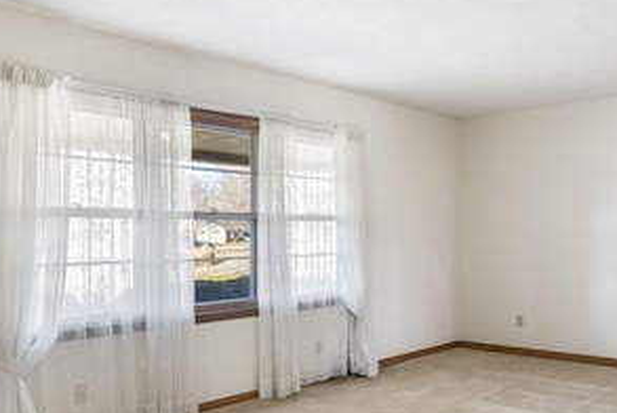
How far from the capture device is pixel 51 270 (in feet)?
12.5

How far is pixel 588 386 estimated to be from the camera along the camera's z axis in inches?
192

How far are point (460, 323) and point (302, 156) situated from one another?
298cm

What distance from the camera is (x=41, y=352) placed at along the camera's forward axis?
370cm

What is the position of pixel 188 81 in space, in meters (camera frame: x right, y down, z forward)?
(-0.84, -0.88, 4.65)

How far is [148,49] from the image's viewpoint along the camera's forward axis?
4.46 meters

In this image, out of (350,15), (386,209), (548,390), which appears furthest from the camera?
(386,209)

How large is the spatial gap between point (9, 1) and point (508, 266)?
5018mm

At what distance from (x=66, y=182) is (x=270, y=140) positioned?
1.62 m

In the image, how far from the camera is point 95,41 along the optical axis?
13.8ft

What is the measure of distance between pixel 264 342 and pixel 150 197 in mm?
1466

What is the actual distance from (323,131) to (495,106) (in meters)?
2.03

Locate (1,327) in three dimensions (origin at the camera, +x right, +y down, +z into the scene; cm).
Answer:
(-169, 69, 361)

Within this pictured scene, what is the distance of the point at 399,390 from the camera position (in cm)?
497

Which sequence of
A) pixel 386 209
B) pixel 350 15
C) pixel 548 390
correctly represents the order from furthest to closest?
pixel 386 209
pixel 548 390
pixel 350 15

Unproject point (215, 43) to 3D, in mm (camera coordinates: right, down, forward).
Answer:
(-606, -1091, 4402)

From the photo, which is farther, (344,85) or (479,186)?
(479,186)

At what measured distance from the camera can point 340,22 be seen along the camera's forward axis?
3.90 m

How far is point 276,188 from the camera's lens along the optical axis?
4.99 metres

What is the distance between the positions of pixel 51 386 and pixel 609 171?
5019mm

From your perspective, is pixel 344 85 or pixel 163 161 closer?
pixel 163 161

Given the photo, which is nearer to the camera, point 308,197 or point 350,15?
point 350,15

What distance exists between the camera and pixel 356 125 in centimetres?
582
